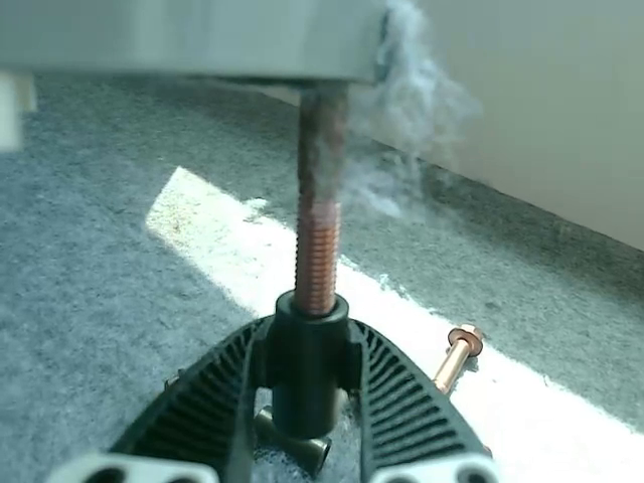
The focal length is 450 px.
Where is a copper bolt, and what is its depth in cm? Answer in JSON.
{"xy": [323, 108], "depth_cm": 9.1}
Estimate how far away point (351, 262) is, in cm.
32.2
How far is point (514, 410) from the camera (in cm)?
23.8
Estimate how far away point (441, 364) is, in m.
0.247
